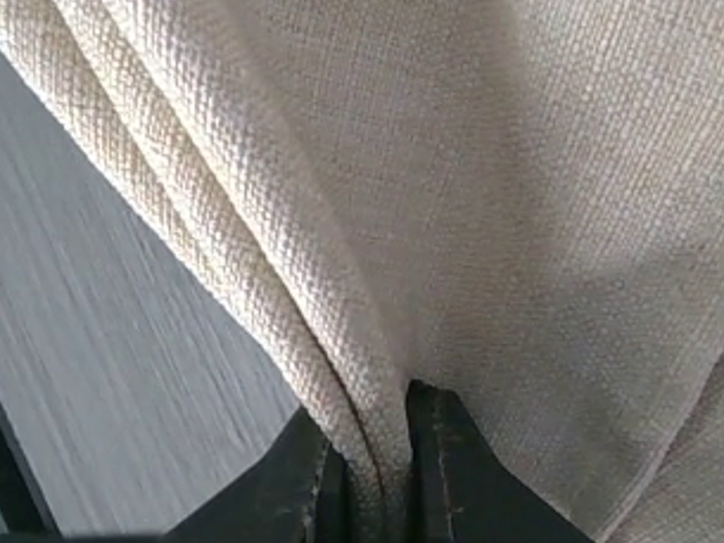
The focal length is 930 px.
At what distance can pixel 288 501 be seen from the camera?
9.3 centimetres

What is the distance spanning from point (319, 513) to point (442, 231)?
6.0cm

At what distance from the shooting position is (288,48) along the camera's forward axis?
0.136 meters

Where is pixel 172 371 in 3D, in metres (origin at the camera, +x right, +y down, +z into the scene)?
(-0.044, 0.023, 0.216)

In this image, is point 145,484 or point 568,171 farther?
point 145,484

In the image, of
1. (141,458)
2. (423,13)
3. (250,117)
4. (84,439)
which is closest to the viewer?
(250,117)

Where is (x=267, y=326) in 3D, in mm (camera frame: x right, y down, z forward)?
(-11, 7, 112)

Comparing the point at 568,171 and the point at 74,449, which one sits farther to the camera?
the point at 74,449

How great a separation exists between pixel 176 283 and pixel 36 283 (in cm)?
6.5

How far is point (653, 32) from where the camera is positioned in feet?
0.366

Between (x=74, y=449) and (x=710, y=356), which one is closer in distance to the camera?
(x=710, y=356)

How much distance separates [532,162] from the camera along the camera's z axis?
0.126 m

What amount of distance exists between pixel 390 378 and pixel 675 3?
5.6 centimetres

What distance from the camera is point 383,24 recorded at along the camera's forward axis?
0.438 ft

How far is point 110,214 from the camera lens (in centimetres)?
21.3

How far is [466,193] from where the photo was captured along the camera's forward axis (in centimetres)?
13.6

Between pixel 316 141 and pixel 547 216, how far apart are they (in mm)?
36

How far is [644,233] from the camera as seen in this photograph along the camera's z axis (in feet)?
0.386

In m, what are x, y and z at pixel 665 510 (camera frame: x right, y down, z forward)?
(0.044, 0.035, 0.131)

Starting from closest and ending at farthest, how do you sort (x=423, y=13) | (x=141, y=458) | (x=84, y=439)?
(x=423, y=13) → (x=141, y=458) → (x=84, y=439)

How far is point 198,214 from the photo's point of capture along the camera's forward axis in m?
0.115

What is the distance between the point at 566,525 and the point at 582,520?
5.5 cm

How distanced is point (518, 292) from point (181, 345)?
0.100 meters
